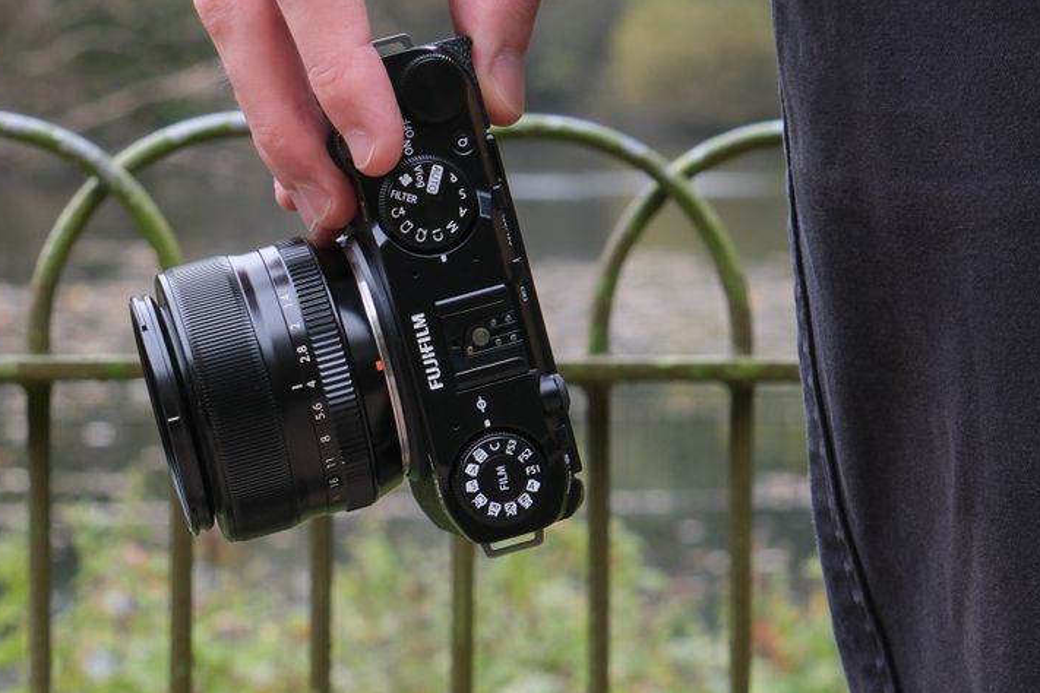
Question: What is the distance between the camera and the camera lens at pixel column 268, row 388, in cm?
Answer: 53.1 centimetres.

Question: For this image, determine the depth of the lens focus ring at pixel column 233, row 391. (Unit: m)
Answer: 0.529 metres.

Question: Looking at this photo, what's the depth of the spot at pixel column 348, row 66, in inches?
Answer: 18.8 inches.

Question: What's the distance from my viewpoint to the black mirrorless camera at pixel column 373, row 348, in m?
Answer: 0.532 metres.

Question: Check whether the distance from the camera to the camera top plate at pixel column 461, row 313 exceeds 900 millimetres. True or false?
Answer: False.

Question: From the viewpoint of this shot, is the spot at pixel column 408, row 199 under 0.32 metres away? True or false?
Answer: False.

